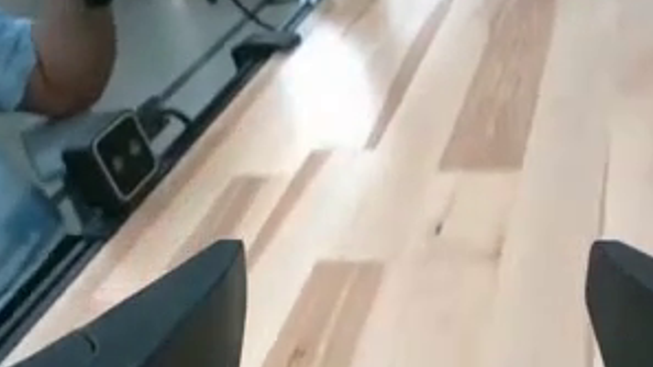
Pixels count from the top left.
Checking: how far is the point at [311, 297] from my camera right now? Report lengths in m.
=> Approximately 0.336 metres.
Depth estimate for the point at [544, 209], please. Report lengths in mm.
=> Approximately 341 millimetres.
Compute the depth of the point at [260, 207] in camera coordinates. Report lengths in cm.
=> Approximately 41.1 centimetres.
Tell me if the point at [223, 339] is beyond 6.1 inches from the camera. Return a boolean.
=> False
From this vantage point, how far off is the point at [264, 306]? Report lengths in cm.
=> Approximately 33.9 centimetres.
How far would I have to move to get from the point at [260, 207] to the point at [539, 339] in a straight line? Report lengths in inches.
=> Approximately 7.3 inches.
